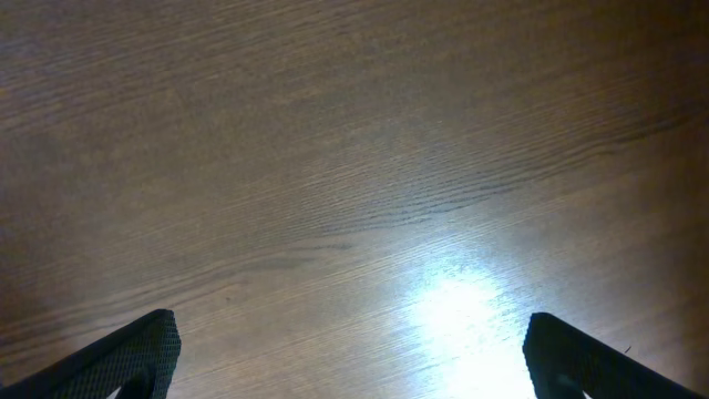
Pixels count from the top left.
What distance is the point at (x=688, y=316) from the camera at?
40.8 cm
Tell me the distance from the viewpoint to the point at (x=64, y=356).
30.9 cm
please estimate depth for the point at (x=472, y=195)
33.4 cm
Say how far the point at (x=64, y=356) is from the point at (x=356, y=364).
25.9 cm
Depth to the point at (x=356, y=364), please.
35.5 cm
